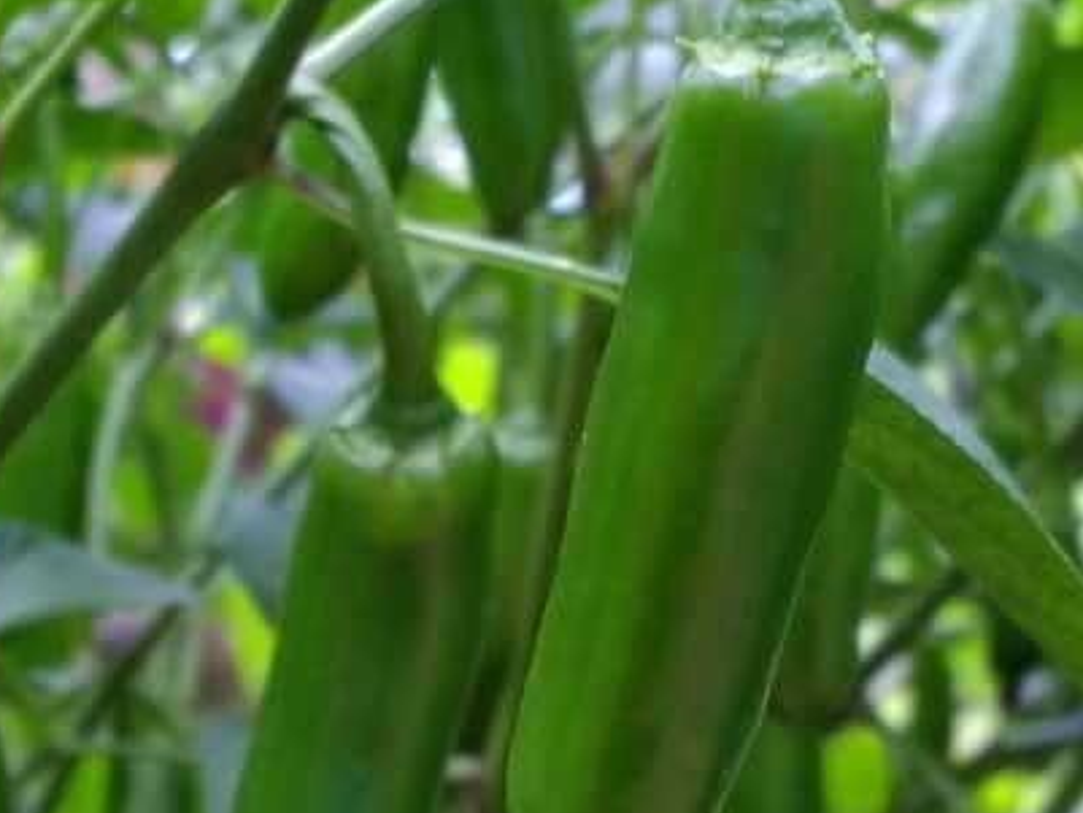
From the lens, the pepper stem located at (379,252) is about 15.3 inches away.
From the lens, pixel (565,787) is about 12.9 inches away.
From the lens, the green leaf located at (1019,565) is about 14.2 inches away.
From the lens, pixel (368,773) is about 15.3 inches away.
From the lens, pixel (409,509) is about 15.3 inches away.
